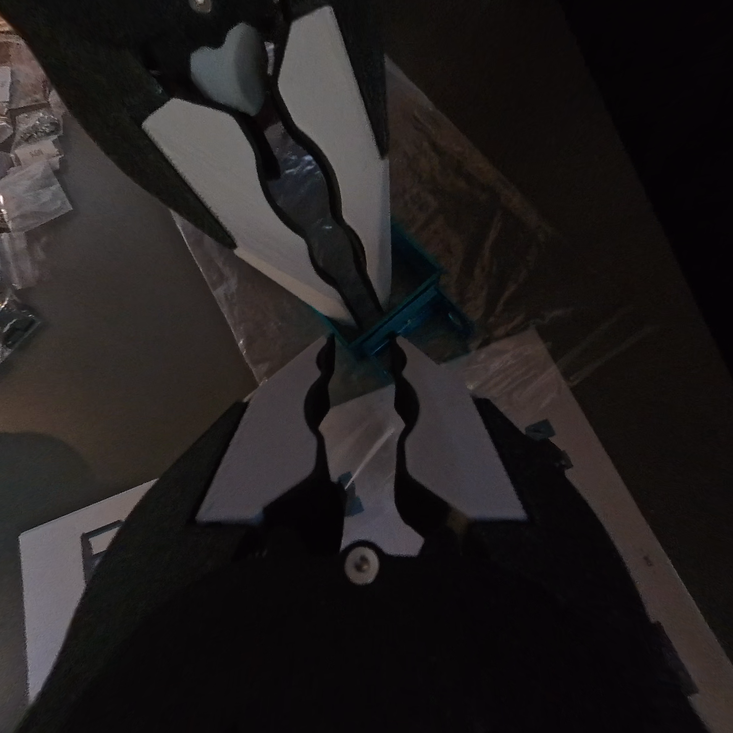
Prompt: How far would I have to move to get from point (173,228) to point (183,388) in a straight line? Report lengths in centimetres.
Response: 11

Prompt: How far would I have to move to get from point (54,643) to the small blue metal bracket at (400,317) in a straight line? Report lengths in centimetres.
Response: 23

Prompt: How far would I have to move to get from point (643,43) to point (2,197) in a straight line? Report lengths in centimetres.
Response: 40

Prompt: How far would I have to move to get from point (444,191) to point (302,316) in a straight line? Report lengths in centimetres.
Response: 11

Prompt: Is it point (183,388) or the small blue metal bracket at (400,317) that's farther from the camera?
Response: point (183,388)

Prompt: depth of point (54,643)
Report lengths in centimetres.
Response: 15

